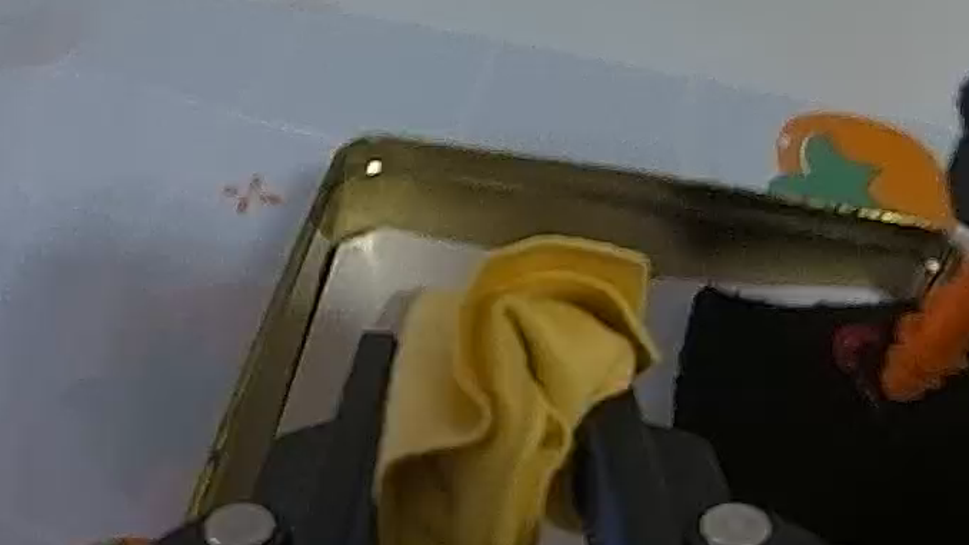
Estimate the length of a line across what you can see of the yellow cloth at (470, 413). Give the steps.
Physical size ≈ 2.2 cm
Opposite edges: (393, 369), (561, 465)
Size in the image = √((561 − 393)² + (465 − 369)²) = 193 px
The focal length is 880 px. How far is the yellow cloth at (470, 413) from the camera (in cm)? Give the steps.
Depth = focal length × physical size / size in the image = 880 × 2.2 / 193 = 10.0 cm
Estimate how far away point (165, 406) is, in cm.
22.7
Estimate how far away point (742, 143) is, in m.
0.363
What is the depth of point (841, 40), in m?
0.379
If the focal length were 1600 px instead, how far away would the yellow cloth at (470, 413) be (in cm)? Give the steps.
Depth = focal length × physical size / size in the image = 1600 × 2.2 / 193 = 18.2 cm
